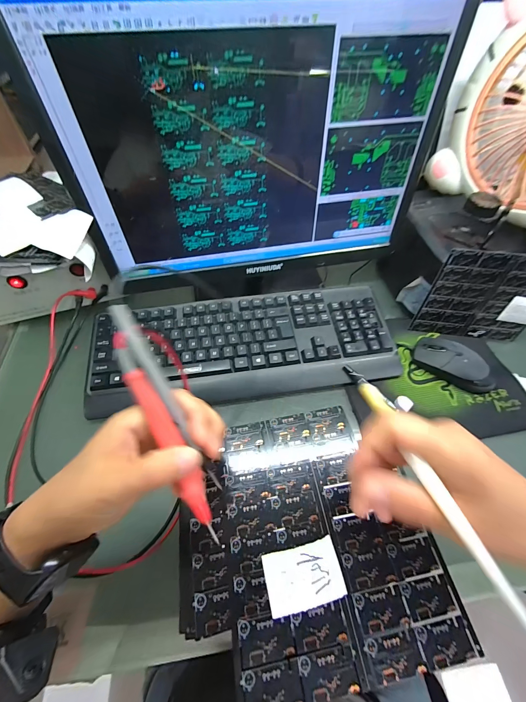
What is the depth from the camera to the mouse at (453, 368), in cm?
41.5
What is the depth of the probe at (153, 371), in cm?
19.7
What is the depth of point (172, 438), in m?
0.188
